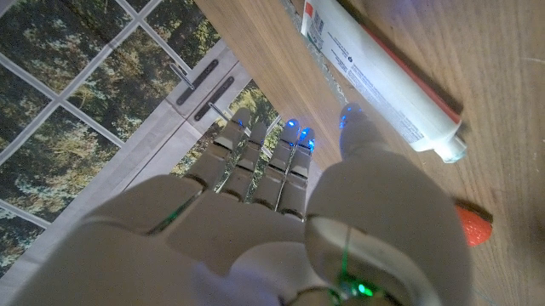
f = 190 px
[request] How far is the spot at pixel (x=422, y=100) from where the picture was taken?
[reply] The depth is 6.0 inches.
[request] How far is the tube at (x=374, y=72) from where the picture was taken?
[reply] The depth is 6.1 inches.
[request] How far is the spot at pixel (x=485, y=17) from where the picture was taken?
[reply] The depth is 4.2 inches.
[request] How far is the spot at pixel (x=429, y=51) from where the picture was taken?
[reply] The depth is 5.4 inches.
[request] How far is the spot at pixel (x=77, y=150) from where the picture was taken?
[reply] The depth is 14.4 inches.
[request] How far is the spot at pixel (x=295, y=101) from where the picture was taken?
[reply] The depth is 14.6 inches.
